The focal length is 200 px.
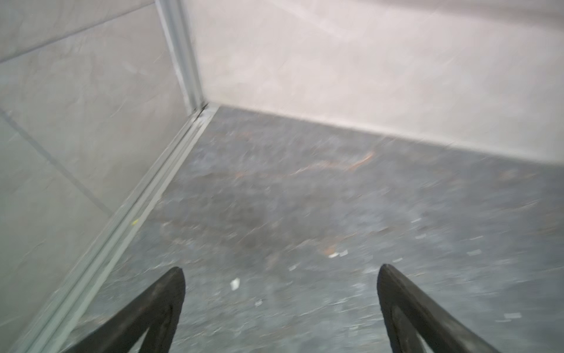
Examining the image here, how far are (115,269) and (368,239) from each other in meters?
0.32

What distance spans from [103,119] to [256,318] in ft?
1.06

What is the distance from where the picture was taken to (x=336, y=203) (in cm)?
31.7

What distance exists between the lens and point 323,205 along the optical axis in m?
0.31

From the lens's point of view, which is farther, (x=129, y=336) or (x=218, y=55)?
(x=218, y=55)

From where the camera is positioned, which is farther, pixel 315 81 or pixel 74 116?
pixel 315 81

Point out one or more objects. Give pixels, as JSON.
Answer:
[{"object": "metal frame rail", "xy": [146, 195]}]

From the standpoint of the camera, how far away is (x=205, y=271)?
0.25m

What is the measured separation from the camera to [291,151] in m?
0.38

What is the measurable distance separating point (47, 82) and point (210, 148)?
0.20 metres

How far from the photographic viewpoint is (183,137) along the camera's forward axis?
42.9cm

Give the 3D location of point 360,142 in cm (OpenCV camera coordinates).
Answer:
(16.3, -6.7, 40.9)

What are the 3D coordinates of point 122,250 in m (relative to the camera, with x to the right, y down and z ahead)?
(-0.200, 0.086, 0.253)

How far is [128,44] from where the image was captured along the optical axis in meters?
0.29

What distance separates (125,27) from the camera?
28.5cm

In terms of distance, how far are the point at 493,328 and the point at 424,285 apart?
0.07m

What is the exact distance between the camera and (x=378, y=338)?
22.0 cm
